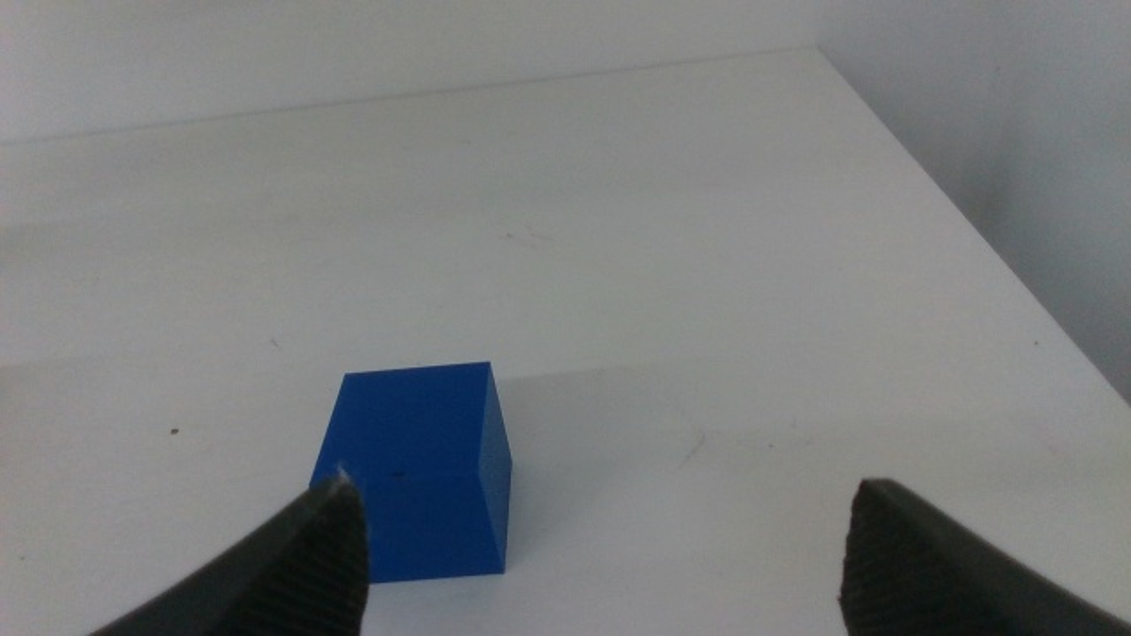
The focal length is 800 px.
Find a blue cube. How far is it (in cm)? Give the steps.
Location: (414, 442)
Opposite edges: (403, 370), (419, 578)
Apparent size = √((419 − 403)² + (578 − 370)²) = 209 px
True size ≈ 7.0 cm
Distance = focal length × true size ÷ apparent size = 800 × 7.0 ÷ 209 = 26.8 cm
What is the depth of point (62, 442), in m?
0.344
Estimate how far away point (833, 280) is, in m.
0.380
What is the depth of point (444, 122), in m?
0.571
